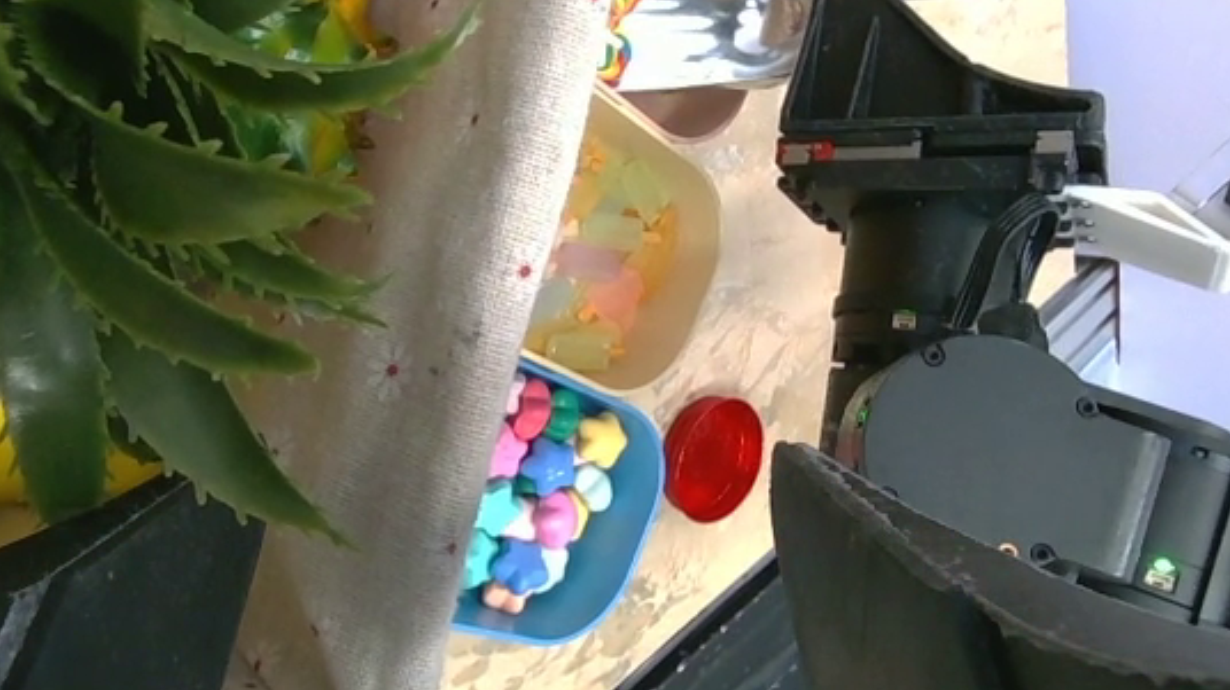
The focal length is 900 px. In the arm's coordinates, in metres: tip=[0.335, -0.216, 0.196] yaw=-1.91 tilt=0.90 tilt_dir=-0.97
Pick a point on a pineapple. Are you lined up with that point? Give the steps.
Pineapple: pixel (99, 42)
Going straight down, the gripper lands at: (502, 448)
Gap right in the picture ≈ -0.060 m
Gap up in the picture ≈ 0.059 m
Picture right, in the arm's axes = (cos(yaw), sin(yaw)) = (cos(-1.91), sin(-1.91)) = (-0.333, -0.943)
Picture up, in the arm's axes = (-sin(yaw), cos(yaw)) = (0.943, -0.333)
Move = gap right × picture right + gap up × picture up = -0.060 × (-0.333, -0.943) + 0.059 × (0.943, -0.333) = (0.076, 0.037) m
New position = tip + move = (0.335, -0.216) + (0.076, 0.037) = (0.411, -0.179) m
Length of the move = √(0.076² + 0.037²) = 0.085 m
Lined up (within 0.02 m)? 0.085 ≥ 0.02, so no
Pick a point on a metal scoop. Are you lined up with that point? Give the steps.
Metal scoop: pixel (717, 19)
Going straight down, the gripper lands at: (502, 448)
Gap right in the picture ≈ 0.185 m
Gap up in the picture ≈ 0.104 m
Picture right, in the arm's axes = (cos(yaw), sin(yaw)) = (cos(-1.91), sin(-1.91)) = (-0.333, -0.943)
Picture up, in the arm's axes = (-sin(yaw), cos(yaw)) = (0.943, -0.333)
Move = gap right × picture right + gap up × picture up = 0.185 × (-0.333, -0.943) + 0.104 × (0.943, -0.333) = (0.036, -0.209) m
New position = tip + move = (0.335, -0.216) + (0.036, -0.209) = (0.371, -0.425) m
Length of the move = √(0.036² + (-0.209)²) = 0.212 m
Lined up (within 0.02 m)? 0.212 ≥ 0.02, so no
